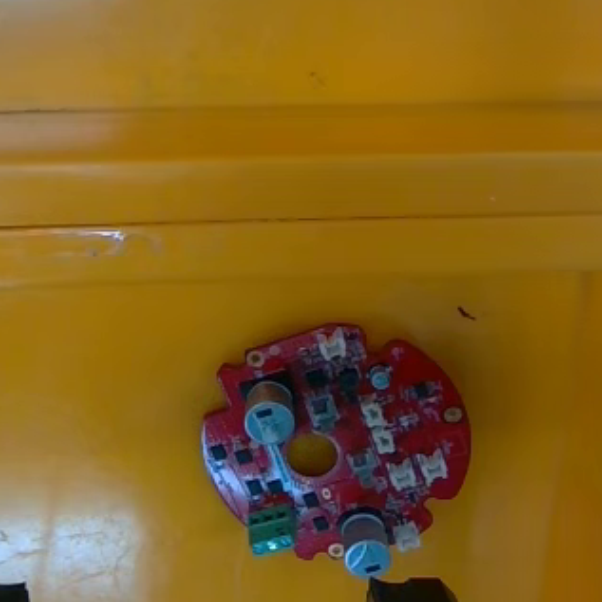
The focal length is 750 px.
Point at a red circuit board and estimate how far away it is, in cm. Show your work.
Pixel: (394, 430)
Edges: (203, 454), (468, 425)
Size in pixels = √((468 − 203)² + (454 − 425)²) = 267 px
Actual size ≈ 9.2 cm
Distance = focal length × actual size / size in pixels = 750 × 9.2 / 267 = 25.8 cm
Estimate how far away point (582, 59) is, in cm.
23.4
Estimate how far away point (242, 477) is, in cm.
26.7
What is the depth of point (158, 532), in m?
0.277
